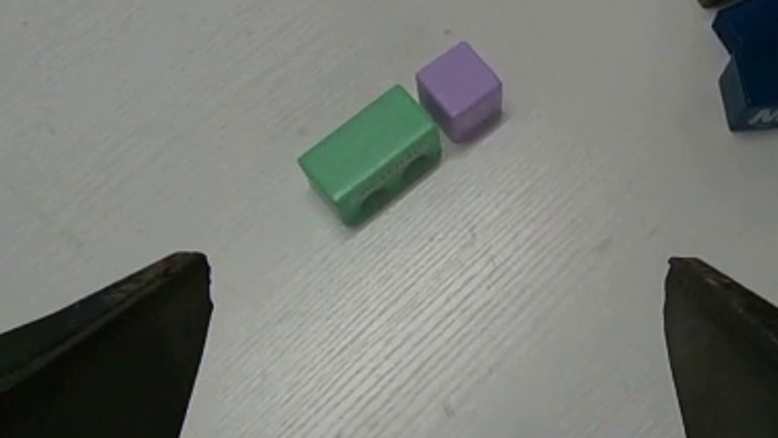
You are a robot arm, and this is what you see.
- If the robot pushed the purple cube at x=461, y=92 sideways toward the blue cube at x=764, y=92, would it push to the right or left, as seen by the camera?
- right
- Which side of the blue cube at x=764, y=92, left or right from the camera's view, can a gripper come in from sideways with no risk of bumping the purple cube at x=461, y=92?
- right
